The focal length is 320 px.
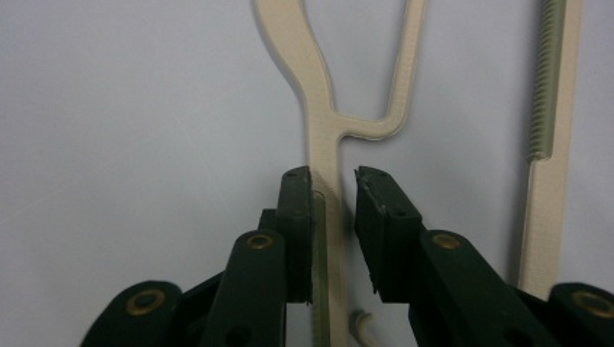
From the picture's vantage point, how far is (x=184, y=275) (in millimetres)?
109

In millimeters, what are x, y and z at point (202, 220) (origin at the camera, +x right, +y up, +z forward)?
(-37, -17, 112)

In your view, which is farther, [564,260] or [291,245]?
[564,260]

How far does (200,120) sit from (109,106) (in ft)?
0.118

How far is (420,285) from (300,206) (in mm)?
31

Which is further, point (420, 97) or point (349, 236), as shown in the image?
point (420, 97)

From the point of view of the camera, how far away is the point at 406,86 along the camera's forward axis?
0.119m

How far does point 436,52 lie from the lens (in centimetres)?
12.2

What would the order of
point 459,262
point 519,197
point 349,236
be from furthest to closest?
point 519,197
point 349,236
point 459,262

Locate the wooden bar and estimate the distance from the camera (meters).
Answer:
(329, 195), 0.093 meters

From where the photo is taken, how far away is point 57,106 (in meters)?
0.120

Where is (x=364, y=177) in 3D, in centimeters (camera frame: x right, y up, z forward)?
(1.6, -0.1, 8.8)

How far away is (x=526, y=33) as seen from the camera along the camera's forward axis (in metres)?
0.123

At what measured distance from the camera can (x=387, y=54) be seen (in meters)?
0.122

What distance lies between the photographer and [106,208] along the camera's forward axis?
113 mm

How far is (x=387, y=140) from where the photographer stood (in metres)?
0.116

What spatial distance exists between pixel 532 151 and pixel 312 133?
8.2 centimetres
